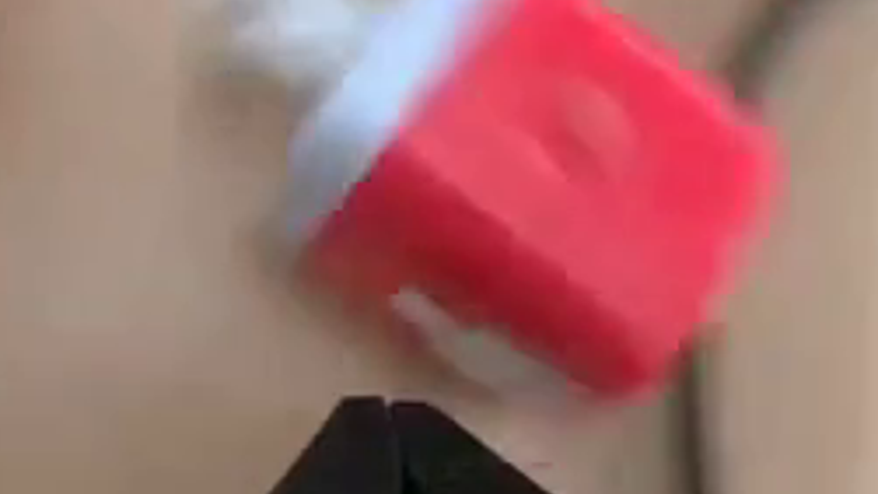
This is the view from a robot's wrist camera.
Let's figure out how wide the small red charger block is.
Answer:
A gripper closing on the small red charger block needs an opening of about 3.7 cm.
Camera distance of the small red charger block?
Answer:
The photo places the small red charger block at a depth of 9.6 cm.
